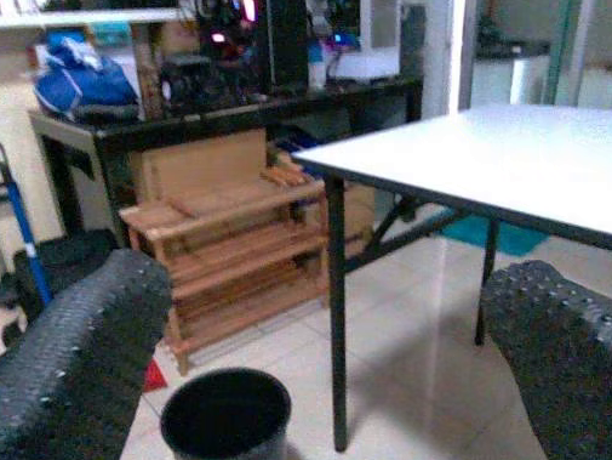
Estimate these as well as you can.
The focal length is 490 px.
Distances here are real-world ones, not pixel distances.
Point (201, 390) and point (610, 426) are 1.01 m apart.
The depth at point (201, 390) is 1.00 m.
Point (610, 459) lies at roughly 0.07 m from the camera.
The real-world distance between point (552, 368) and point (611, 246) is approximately 0.55 m.
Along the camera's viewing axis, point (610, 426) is 0.07 m out.
